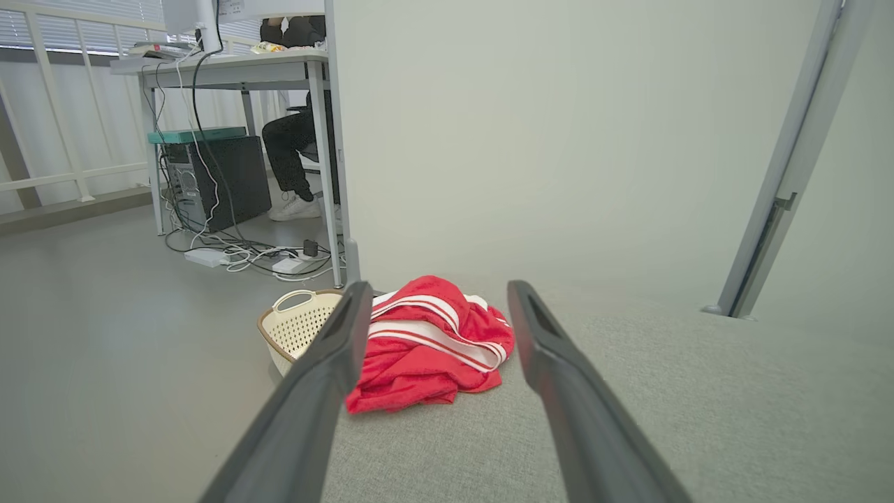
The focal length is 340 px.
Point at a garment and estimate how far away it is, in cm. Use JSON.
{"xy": [429, 345], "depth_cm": 33.9}
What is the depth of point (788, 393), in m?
0.315
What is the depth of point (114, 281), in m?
1.355
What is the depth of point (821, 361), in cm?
36.6
